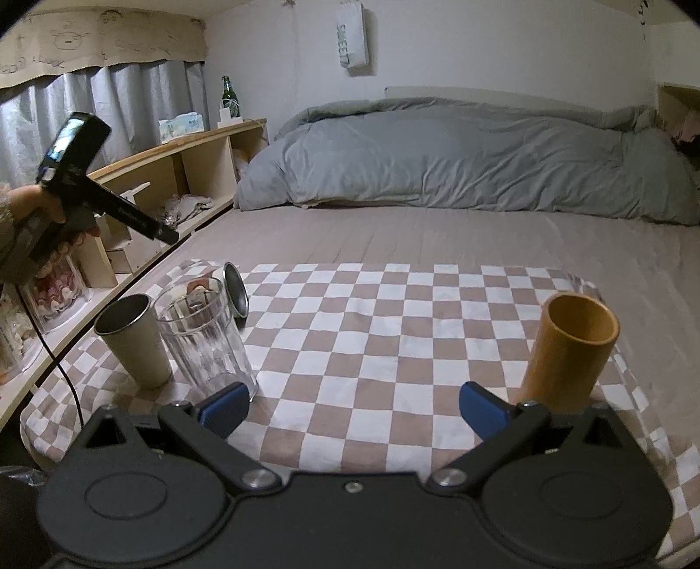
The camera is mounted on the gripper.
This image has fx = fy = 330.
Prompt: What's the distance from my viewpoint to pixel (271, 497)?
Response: 5.0 centimetres

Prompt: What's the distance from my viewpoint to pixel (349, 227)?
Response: 93.4 centimetres

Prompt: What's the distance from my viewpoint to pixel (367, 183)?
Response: 102.0 centimetres

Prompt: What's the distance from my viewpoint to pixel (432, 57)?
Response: 105.9 centimetres

